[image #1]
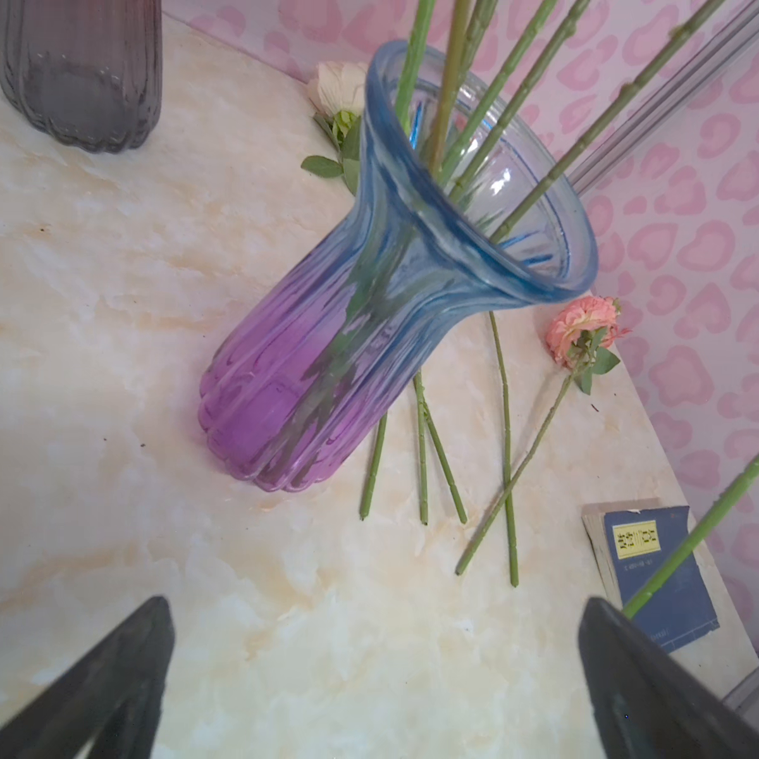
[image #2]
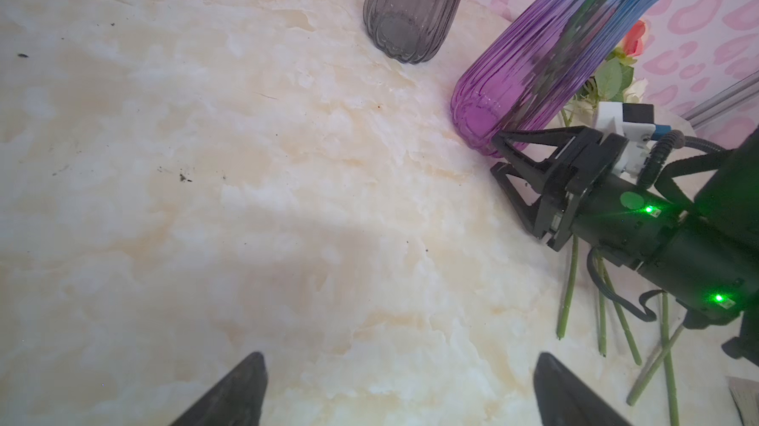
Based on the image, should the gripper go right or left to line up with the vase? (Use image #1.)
left
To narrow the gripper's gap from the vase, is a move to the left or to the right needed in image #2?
right
